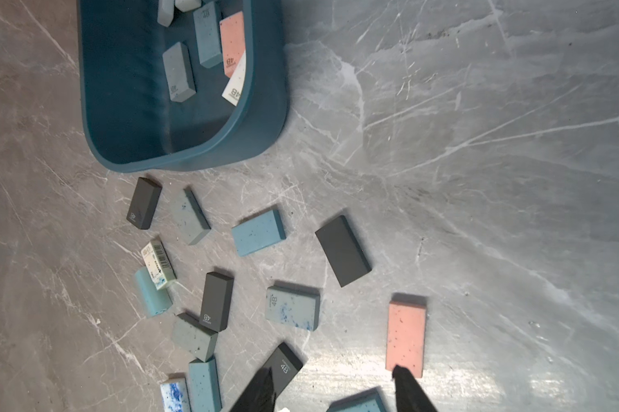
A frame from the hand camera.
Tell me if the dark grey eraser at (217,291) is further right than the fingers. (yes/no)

No.

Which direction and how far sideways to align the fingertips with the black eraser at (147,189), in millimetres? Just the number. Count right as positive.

-188

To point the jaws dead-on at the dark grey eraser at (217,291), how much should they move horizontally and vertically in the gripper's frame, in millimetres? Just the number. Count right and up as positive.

[-104, -69]

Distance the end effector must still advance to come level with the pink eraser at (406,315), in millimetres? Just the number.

81

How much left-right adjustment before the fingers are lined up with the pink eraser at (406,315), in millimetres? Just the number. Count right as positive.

48

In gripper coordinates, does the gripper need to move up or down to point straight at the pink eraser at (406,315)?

down

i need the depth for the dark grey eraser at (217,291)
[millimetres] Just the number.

244

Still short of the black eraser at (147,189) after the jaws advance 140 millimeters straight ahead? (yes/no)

Yes.

